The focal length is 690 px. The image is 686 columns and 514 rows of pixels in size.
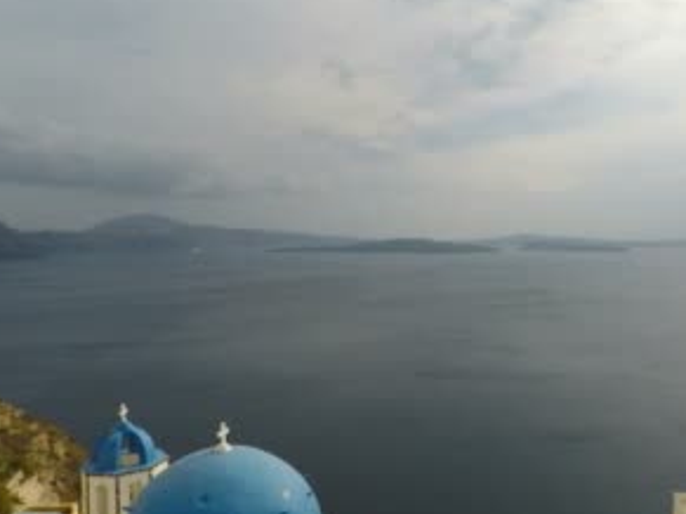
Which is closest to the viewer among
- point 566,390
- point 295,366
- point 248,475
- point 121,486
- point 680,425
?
point 248,475

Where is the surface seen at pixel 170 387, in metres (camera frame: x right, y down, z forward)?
(-15.78, 12.59, 68.12)

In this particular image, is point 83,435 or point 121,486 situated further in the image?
point 83,435

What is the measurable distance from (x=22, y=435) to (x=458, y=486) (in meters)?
26.4

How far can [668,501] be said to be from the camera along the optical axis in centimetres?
3728

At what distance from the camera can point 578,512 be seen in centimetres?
3673

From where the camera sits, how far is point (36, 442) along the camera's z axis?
43.9 metres

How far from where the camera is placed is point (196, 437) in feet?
172

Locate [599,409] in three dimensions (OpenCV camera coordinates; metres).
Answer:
(21.86, 13.03, 55.16)

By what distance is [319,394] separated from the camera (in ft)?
209

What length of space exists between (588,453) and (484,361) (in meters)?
30.3

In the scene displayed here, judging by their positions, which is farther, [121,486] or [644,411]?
[644,411]

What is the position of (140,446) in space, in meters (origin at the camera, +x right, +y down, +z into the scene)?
(-5.17, 5.04, 18.97)

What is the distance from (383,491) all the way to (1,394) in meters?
42.8

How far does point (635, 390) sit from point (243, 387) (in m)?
36.9

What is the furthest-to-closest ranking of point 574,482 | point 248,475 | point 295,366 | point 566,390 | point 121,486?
point 295,366 → point 566,390 → point 574,482 → point 121,486 → point 248,475

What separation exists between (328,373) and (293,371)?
153 inches

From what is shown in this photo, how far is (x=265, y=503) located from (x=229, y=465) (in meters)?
0.92

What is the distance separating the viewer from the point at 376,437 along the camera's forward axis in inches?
2022

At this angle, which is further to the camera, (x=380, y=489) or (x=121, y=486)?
(x=380, y=489)

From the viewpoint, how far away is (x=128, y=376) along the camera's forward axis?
7278 cm

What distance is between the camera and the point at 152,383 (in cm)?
7007

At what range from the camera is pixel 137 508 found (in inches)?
491
